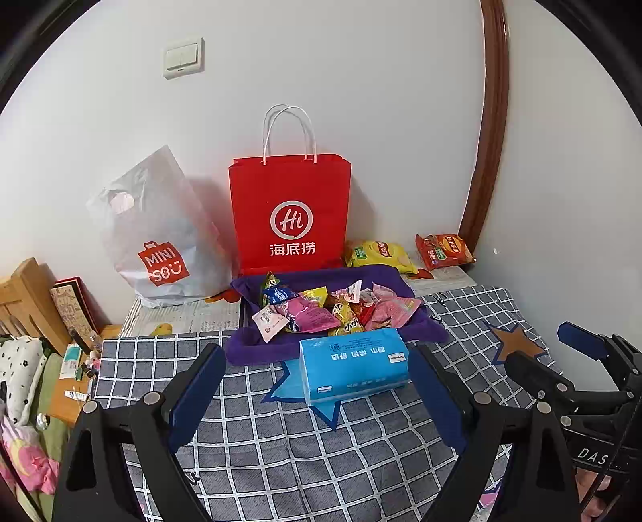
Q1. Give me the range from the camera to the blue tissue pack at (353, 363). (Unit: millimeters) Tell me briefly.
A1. Somewhere near 317 mm.

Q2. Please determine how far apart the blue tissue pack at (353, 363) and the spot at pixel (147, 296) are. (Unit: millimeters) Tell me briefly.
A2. Close to 445 mm.

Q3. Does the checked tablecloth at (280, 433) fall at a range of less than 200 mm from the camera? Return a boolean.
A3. false

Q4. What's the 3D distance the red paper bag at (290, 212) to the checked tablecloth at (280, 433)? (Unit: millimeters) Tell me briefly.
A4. 384 mm or so.

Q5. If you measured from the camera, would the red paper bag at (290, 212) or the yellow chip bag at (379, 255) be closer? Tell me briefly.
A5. The red paper bag is the nearer one.

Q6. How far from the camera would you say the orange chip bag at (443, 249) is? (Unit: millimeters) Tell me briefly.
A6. I'd estimate 653 mm.

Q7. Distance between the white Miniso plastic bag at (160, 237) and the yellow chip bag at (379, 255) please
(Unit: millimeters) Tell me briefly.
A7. It's about 497 mm.

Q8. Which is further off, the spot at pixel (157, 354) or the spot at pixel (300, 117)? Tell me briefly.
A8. The spot at pixel (300, 117) is farther.

